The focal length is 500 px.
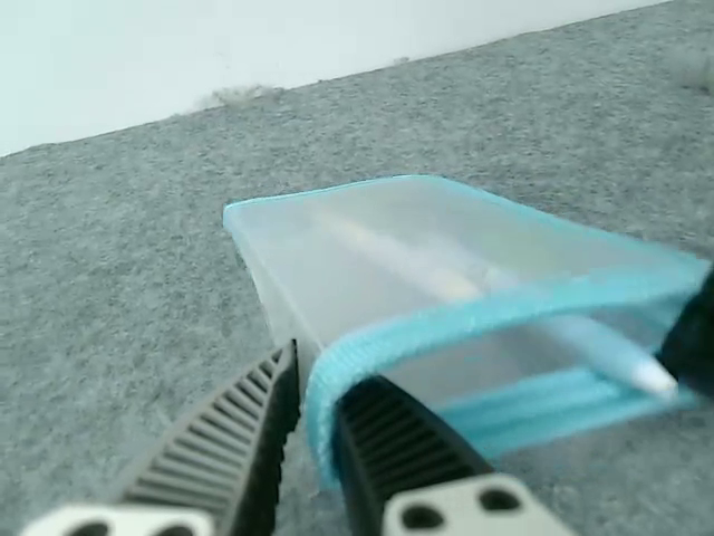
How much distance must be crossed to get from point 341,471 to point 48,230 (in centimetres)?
29.6

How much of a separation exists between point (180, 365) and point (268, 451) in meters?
0.16

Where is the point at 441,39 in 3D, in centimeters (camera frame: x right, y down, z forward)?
(7.8, -20.8, 45.7)

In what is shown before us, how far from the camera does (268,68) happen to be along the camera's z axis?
1.386ft

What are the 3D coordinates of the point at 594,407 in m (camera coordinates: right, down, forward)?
(0.074, 0.042, 0.156)

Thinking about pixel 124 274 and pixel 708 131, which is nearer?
pixel 124 274

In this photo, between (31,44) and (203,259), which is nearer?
(203,259)

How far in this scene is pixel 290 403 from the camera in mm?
121

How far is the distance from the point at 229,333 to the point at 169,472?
6.53 inches

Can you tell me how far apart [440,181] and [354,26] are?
0.20 m

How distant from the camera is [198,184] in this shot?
344mm

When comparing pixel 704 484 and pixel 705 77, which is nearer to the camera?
pixel 704 484

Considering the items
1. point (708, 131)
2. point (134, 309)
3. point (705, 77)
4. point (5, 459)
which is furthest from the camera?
point (705, 77)

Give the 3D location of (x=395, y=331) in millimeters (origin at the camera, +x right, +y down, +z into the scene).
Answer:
(9, 13, 110)

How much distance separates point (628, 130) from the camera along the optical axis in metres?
0.34

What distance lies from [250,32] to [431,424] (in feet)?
1.27

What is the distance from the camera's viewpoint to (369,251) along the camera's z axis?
0.22 meters

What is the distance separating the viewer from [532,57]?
17.20 inches

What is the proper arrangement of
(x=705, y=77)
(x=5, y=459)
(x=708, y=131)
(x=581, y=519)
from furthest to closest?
(x=705, y=77), (x=708, y=131), (x=5, y=459), (x=581, y=519)

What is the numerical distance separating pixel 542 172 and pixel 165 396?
25.4 centimetres

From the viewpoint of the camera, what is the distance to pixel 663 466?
185 mm

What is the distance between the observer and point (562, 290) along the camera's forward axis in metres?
0.12

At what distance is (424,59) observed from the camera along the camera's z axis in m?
0.46
